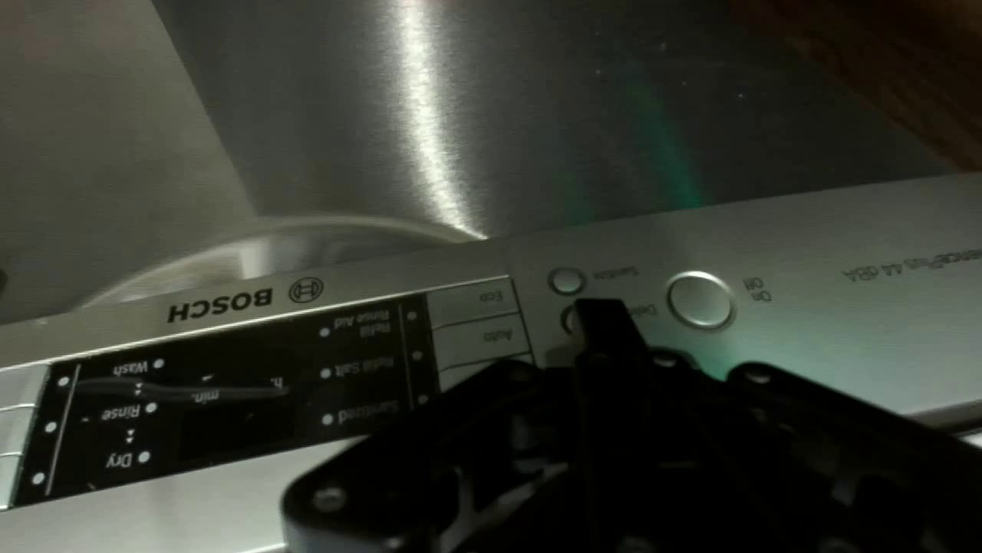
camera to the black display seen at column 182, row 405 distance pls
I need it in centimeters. 16.9 centimeters
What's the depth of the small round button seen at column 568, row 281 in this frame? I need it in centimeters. 19.2 centimeters
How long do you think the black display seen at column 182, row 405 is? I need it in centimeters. 11.9 centimeters
